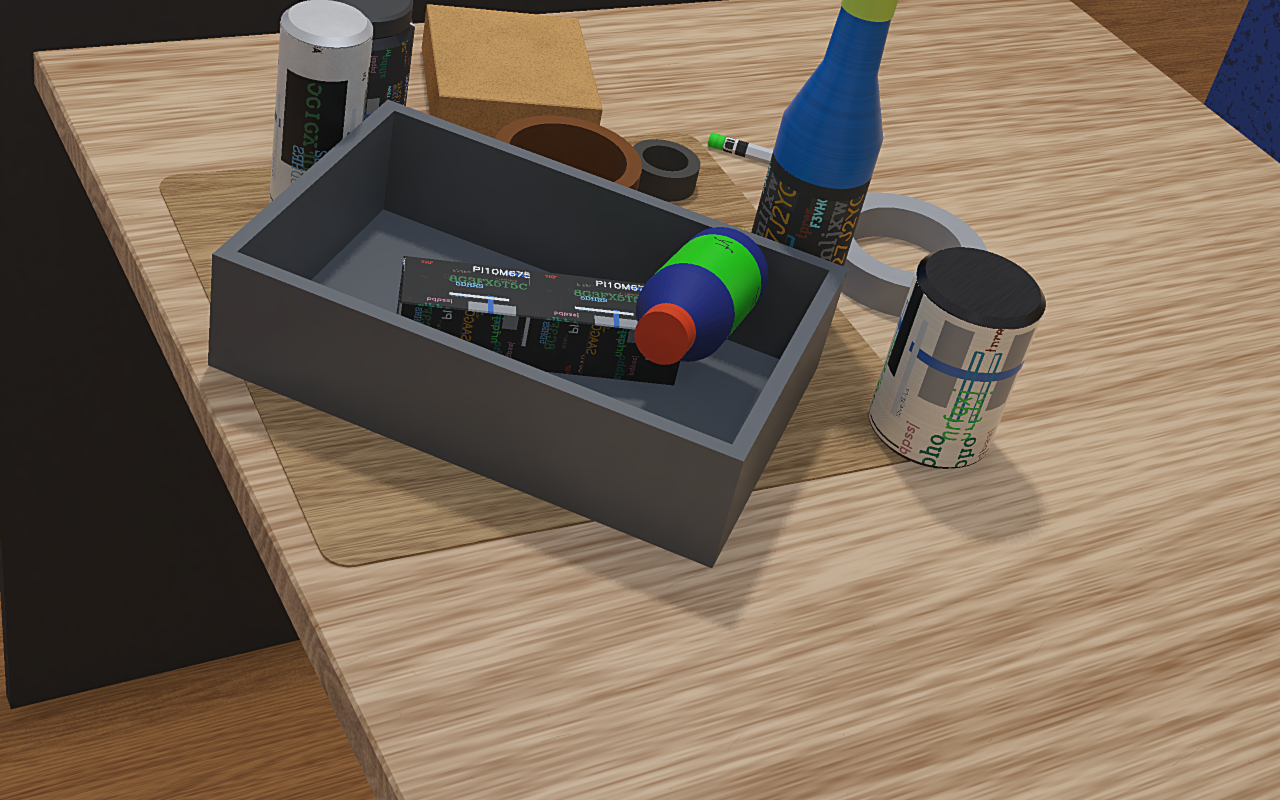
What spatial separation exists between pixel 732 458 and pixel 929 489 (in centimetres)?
17.9

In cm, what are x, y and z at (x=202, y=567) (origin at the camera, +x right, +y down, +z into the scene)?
(-44.9, 17.2, 181.1)

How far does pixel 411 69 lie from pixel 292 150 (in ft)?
0.783

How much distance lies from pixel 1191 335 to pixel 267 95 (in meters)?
0.646

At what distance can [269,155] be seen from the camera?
114.6cm

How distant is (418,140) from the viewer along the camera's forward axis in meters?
1.076

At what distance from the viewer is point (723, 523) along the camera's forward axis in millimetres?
900

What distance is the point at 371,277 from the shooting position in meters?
1.056

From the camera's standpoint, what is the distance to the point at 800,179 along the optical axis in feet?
3.335

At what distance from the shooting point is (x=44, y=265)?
149.2 centimetres

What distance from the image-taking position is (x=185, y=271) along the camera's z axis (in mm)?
1035

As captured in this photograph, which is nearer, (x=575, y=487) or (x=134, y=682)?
(x=575, y=487)

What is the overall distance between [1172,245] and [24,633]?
115.7 centimetres

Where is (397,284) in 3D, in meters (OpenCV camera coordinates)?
(-0.145, -0.069, 1.056)

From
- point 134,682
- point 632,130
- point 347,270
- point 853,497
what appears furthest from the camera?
point 134,682

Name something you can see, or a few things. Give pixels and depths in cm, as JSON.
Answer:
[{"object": "box", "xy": [533, 317], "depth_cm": 99.1}, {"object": "can", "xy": [955, 357], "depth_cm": 96.6}]

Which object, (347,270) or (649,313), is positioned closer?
(649,313)

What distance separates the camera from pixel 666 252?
1.055 m
